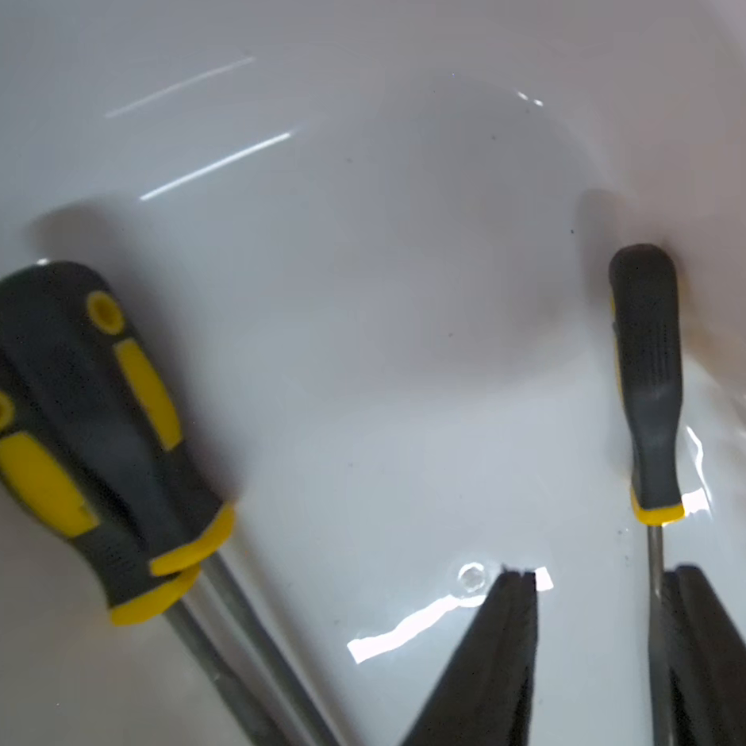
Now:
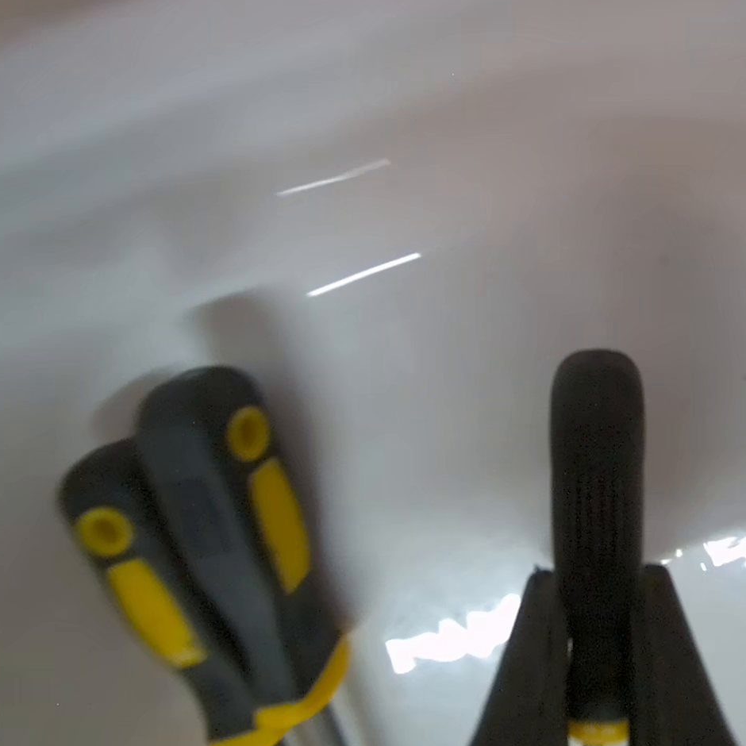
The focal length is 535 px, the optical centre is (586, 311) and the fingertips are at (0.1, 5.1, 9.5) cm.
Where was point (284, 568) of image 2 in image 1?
[159, 427]
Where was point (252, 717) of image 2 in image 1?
[148, 572]
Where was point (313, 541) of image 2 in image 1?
[183, 419]
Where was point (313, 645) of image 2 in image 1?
[197, 503]
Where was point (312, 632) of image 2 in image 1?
[195, 490]
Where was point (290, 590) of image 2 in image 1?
[167, 448]
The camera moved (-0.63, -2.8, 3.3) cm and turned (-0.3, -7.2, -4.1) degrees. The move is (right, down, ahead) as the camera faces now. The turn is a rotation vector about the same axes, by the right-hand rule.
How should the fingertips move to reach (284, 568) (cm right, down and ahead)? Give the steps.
In image 1: (159, 427)
Lens distortion: small
With the camera's turn undone = (159, 427) rotated by (0.3, 7.2, 4.1) degrees = (254, 388)
Disparity in y = 388 - 568 = -180 px
Pixels from centre = 388 - 311 = 77 px
Depth = (focal length · move down - pixels from centre · move ahead) / disparity = (535 · (-2.8) - 77 · 3.3) / (-180) = (-1498 - 254.1) / (-180) = -1752.1 / (-180) = 9.7 cm
Right of the camera ≈ -5.5 cm
Down from the camera ≈ 4.4 cm
From the fingertips = (right, down, depth) - fingertips = (-5.5, 4.4, 9.7) - (0.1, 5.1, 9.5) = (-5.6, -0.7, 0.2) cm
Between the fingers? no
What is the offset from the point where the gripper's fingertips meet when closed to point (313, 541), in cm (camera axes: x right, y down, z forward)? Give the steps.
In image 1: (183, 419)
Lens distortion: small
With the camera's turn undone = (183, 419) rotated by (0.3, 7.2, 4.1) degrees = (274, 383)
Disparity in y = 383 - 541 = -158 px
Pixels from centre = 383 - 311 = 72 px
Depth = (focal length · move down - pixels from centre · move ahead) / disparity = (535 · (-2.8) - 72 · 3.3) / (-158) = (-1498 - 237.6) / (-158) = -1735.6 / (-158) = 11.0 cm
Right of the camera ≈ -5.6 cm
Down from the camera ≈ 4.4 cm
From the fingertips = (right, down, depth) - fingertips = (-5.6, 4.4, 11.0) - (0.1, 5.1, 9.5) = (-5.7, -0.7, 1.5) cm
Between the fingers? no
